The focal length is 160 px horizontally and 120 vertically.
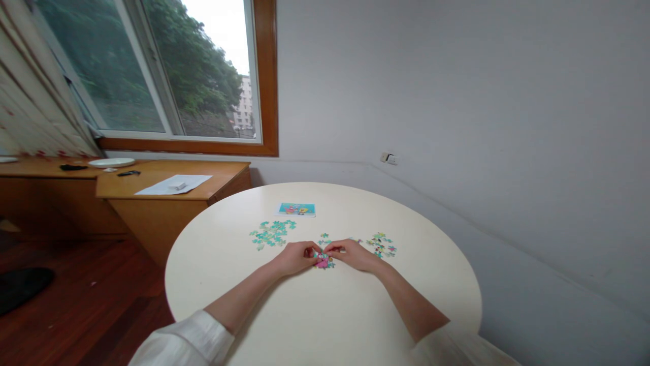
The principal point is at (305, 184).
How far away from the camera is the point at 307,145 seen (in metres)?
1.39

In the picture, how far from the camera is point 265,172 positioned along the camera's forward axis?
1.52 m

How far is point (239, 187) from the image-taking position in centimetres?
119.8

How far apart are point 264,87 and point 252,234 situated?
1.32 m

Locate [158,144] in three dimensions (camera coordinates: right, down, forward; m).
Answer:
(-1.221, -0.443, 1.349)

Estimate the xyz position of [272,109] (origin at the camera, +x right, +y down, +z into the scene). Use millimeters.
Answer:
(-249, -760, 1236)

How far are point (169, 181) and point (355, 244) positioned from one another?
0.95m

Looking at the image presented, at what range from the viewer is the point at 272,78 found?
1.13 m

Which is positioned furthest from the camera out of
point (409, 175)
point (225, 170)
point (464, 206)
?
point (225, 170)

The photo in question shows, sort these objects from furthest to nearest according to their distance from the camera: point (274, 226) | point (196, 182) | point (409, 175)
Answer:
1. point (409, 175)
2. point (196, 182)
3. point (274, 226)

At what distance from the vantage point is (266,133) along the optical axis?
134.7 centimetres

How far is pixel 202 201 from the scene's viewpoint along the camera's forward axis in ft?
2.40

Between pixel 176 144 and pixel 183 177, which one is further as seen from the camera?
pixel 176 144

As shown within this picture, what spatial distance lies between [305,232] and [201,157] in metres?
1.39

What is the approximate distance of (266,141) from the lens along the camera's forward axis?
1383mm

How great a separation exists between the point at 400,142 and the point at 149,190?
1493 mm

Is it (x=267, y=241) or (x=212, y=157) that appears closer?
(x=267, y=241)

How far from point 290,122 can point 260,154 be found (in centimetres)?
43.8

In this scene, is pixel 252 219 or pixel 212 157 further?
pixel 212 157

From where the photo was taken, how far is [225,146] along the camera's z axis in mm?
1391

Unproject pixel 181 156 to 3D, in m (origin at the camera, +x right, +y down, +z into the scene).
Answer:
(-1.070, -0.324, 1.401)

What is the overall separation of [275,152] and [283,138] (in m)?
0.18

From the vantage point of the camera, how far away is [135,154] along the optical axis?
139.3 centimetres
